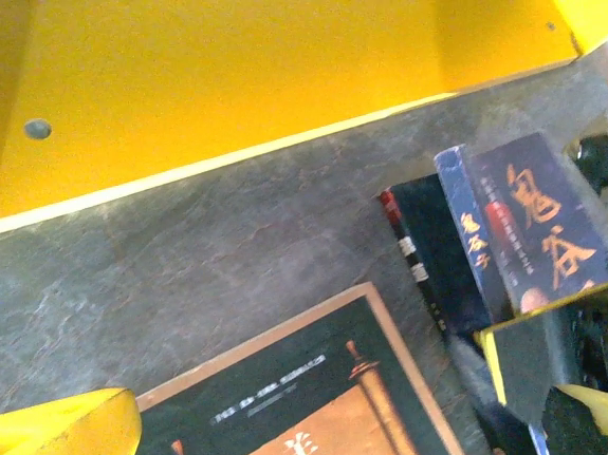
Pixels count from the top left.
How far does the TCP still need to travel forward to reach the level of the dark portrait book @ [318, 412] in centimetres? Digits only.
7.5
Based on the wrist camera, what up or down move of the end effector aligns it with the dark portrait book @ [318, 412] in centimetres? Digits only. Positive means up.
-8.1
How far laterally do the gripper fingers have to travel to be aligned with the dark portrait book @ [318, 412] in centimetres? Digits only. Use signs: + is left.
+0.9
